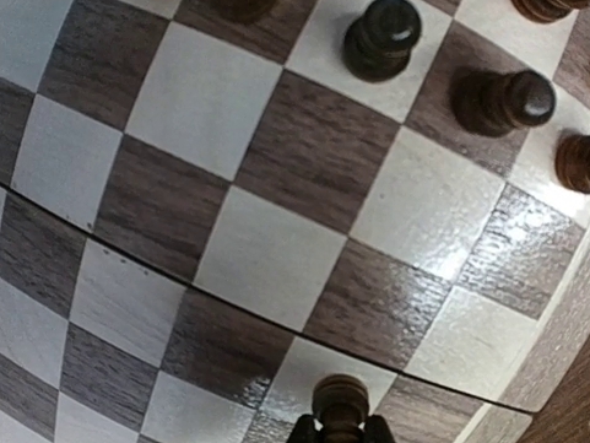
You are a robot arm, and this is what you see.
The scene depth at pixel (x=532, y=396) is 10.7 centimetres.
The straight-line distance between pixel (x=227, y=233) and pixel (x=190, y=14) is 5.4 centimetres.
The distance separating pixel (x=532, y=396) and pixel (x=22, y=309) is roughly 16.2 centimetres.
Pixel (x=227, y=233) has a depth from the camera of 10.0 centimetres.
